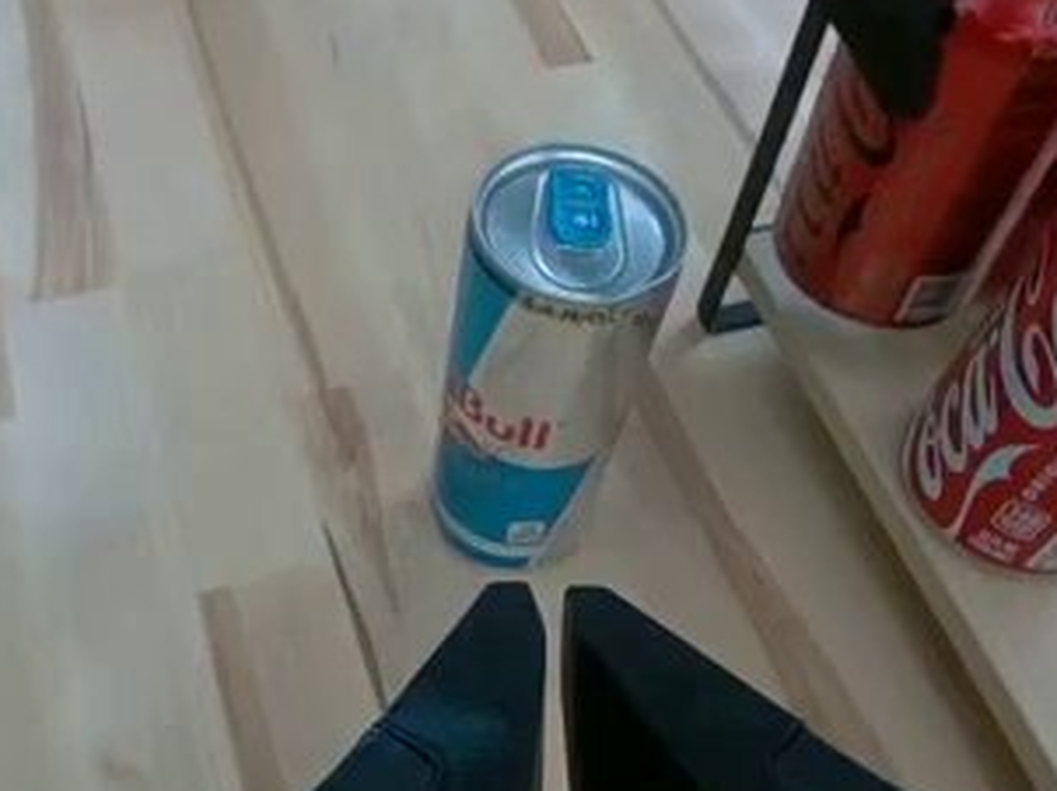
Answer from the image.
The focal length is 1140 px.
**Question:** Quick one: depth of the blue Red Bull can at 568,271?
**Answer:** 26.1 centimetres.

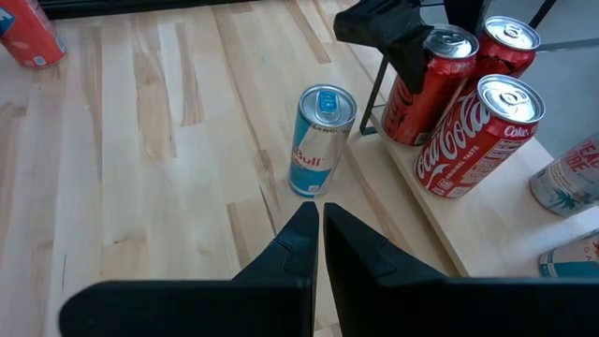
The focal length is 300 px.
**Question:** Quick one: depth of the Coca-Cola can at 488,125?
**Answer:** 23.9 centimetres.

